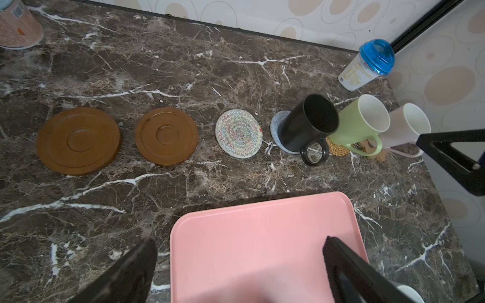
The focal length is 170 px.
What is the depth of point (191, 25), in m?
0.428
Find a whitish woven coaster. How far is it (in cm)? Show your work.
Location: (238, 133)
Opposite edges: (222, 113), (254, 154)
Size in the image = √((254 − 222)² + (154 − 113)²) = 52 px
True size ≈ 10.7 cm
Distance from the camera = focal length × true size / size in the image = 170 × 10.7 / 52 = 35.0 cm
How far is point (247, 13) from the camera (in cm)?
47.4
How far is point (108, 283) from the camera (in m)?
0.063
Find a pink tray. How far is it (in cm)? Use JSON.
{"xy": [262, 231], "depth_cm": 31.9}
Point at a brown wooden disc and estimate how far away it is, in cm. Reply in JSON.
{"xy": [166, 136], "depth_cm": 31.8}
